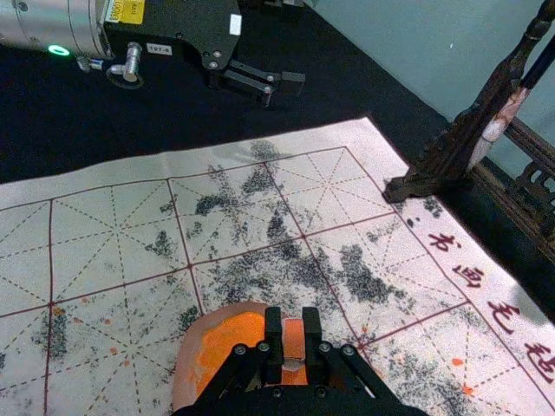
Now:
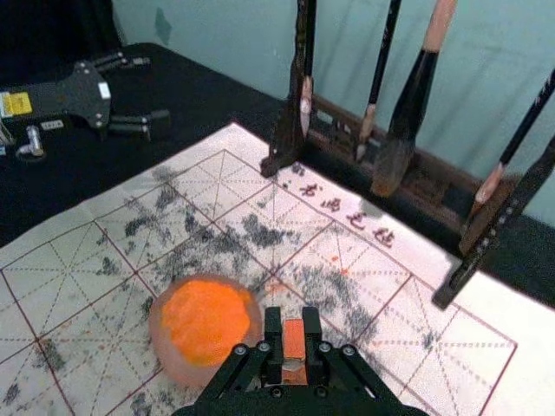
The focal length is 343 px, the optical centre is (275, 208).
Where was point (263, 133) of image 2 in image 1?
[401, 143]
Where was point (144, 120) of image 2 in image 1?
[270, 78]
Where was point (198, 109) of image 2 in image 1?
[328, 87]
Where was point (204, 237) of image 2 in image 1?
[286, 253]
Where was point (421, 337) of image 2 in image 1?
out of view
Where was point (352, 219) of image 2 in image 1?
[496, 311]
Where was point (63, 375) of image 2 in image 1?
[57, 370]
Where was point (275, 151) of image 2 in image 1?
[414, 173]
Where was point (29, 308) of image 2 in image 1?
[59, 260]
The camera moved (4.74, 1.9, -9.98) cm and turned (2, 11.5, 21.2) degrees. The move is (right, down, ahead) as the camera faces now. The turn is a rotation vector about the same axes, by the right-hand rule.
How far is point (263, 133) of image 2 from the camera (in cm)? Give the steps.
In image 1: (401, 143)
Lens distortion: small
Without the rotation = (401, 143) rotated by (-2, -11.5, -21.2) degrees = (300, 131)
Parallax in x = 300 - 263 = 37 px
Pixels from centre = 300 - 275 = 25 px
Depth = (focal length × move right - pixels from centre × move ahead) / parallax = (343 × 4.74 - 25 × (-9.98)) / 37 = (1625.82 - (-249.5)) / 37 = 1875.32 / 37 = 50.7 cm
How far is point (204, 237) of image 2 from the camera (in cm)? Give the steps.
In image 1: (286, 253)
Lens distortion: small
Without the rotation = (286, 253) rotated by (-2, -11.5, -21.2) degrees = (236, 271)
Parallax in y = 271 - 237 = 34 px
Pixels from centre = 271 - 208 = 63 px
Depth = (focal length × move down - pixels from centre × move ahead) / parallax = (343 × 1.9 - 63 × (-9.98)) / 34 = (651.7 - (-628.74)) / 34 = 1280.44 / 34 = 37.7 cm
